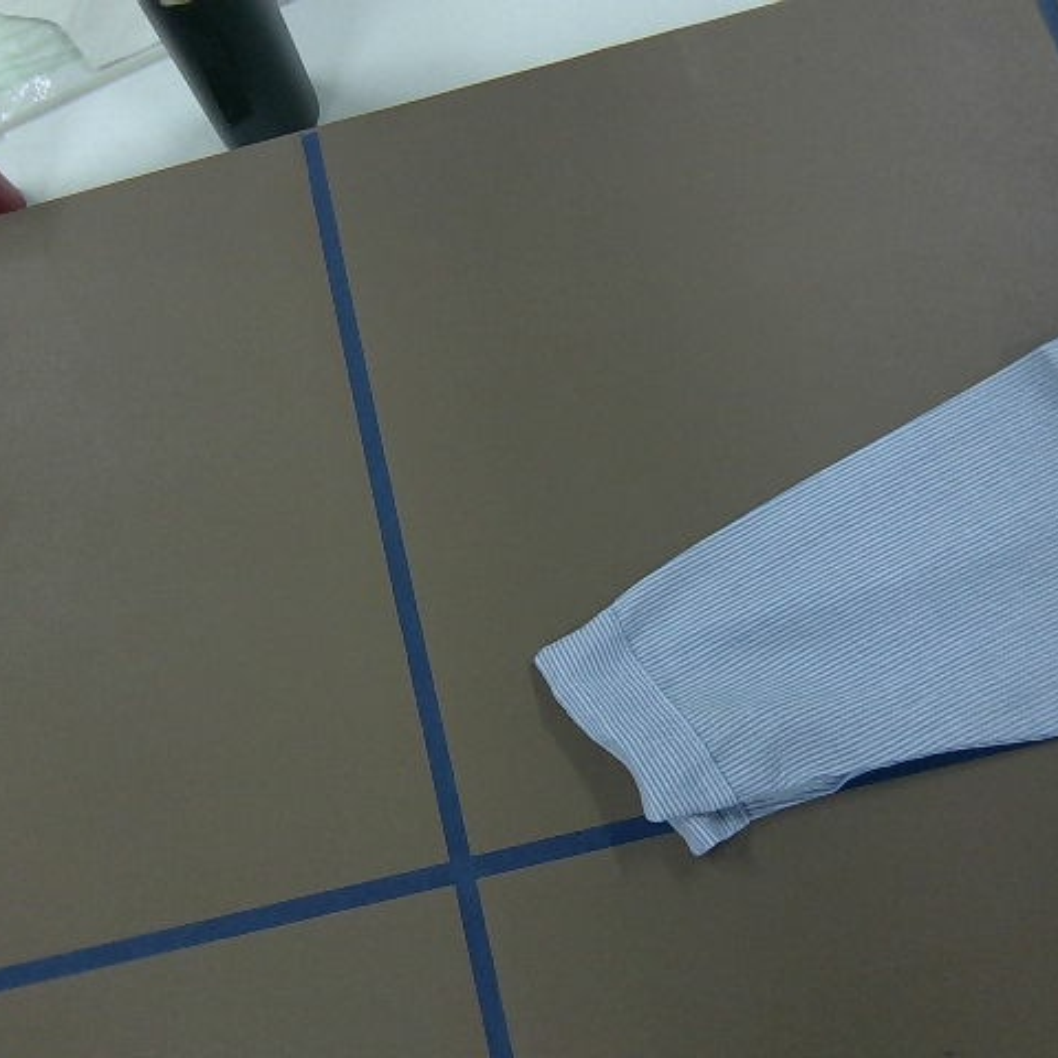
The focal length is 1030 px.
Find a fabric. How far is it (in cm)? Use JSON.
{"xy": [990, 578], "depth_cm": 47.1}
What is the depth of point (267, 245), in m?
0.554
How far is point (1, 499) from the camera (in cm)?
53.3
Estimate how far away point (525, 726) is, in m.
0.478
